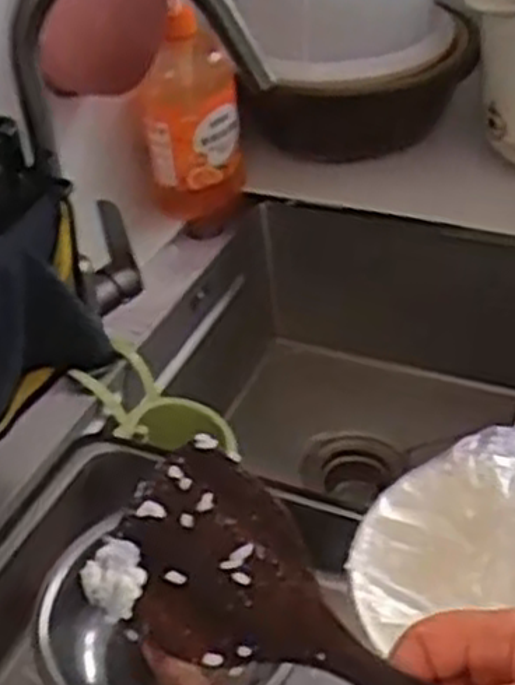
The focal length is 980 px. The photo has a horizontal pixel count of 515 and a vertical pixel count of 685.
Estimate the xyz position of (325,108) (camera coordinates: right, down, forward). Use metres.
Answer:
(0.081, -0.279, 1.147)

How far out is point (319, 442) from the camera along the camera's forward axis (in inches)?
44.56

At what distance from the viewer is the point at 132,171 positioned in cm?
106.4

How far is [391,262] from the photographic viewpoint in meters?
1.135

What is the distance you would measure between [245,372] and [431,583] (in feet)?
2.136

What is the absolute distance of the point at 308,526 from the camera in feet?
2.627

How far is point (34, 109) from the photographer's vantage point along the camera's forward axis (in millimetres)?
736

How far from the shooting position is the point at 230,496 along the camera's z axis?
1.268ft

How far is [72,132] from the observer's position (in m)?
0.994

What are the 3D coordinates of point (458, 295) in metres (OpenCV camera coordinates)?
(0.232, -0.054, 1.126)

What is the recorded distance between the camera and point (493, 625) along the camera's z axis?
1.265ft

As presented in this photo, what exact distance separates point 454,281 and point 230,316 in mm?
279

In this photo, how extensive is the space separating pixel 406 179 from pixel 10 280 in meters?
0.612

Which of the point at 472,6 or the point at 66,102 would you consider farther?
the point at 472,6

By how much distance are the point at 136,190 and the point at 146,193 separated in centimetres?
1.6

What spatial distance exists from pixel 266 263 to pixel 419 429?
0.932ft

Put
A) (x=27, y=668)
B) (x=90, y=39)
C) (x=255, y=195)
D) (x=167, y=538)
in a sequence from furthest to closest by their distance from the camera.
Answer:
(x=255, y=195) > (x=90, y=39) > (x=27, y=668) > (x=167, y=538)

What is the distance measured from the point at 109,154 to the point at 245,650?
0.751 meters

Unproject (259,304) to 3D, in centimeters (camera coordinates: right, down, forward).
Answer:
(0.3, -4.8, 120.7)

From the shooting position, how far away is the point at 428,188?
111.3cm

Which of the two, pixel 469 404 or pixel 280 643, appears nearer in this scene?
pixel 280 643

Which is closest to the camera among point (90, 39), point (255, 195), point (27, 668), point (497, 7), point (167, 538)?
point (167, 538)

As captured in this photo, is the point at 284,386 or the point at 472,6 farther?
the point at 284,386
